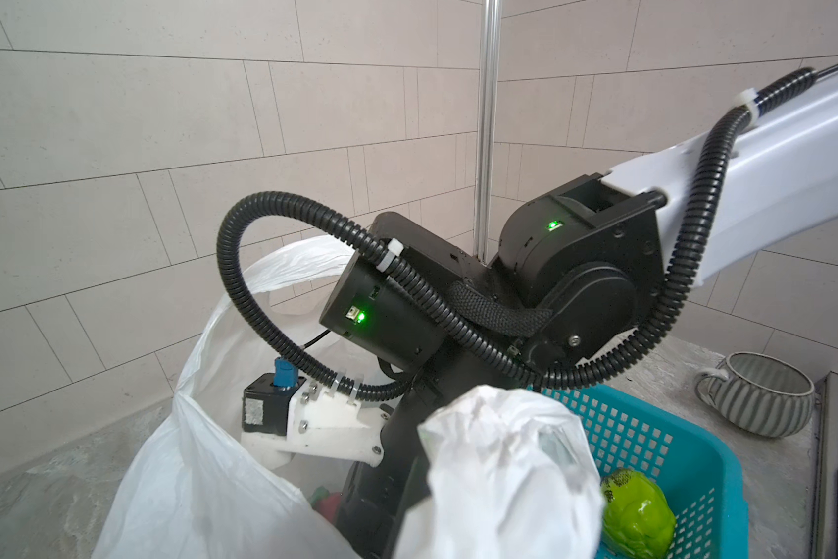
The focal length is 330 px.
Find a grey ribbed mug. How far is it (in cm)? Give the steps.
Pixel: (758, 390)
Edges: (742, 428), (769, 356)
Span in pixels = √((769 − 742)² + (428 − 356)²) = 77 px
Actual span ≈ 10.9 cm
Distance = focal length × actual span / span in pixels = 330 × 10.9 / 77 = 46.7 cm
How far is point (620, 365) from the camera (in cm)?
14.6
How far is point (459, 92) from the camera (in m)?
0.809
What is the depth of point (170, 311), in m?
0.536
